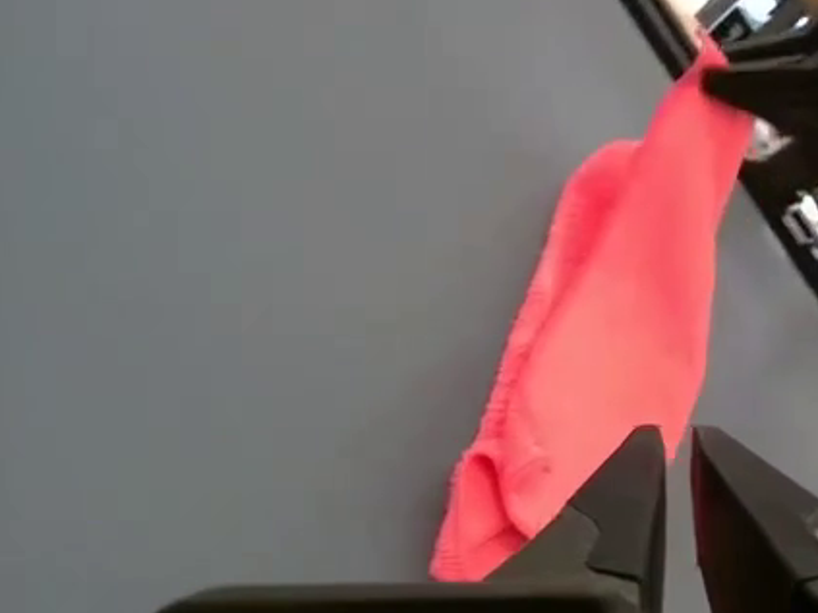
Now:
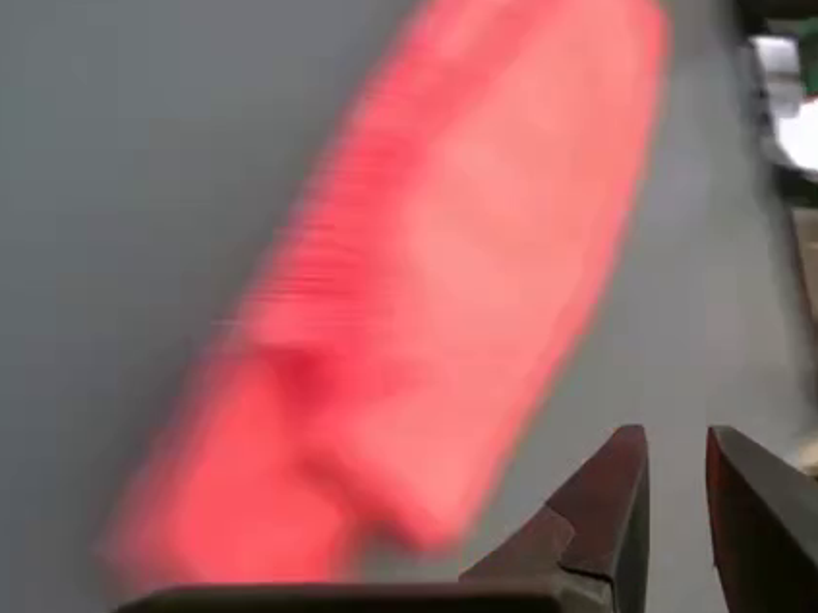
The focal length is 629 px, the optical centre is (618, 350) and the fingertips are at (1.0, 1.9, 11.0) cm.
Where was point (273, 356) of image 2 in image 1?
[476, 462]
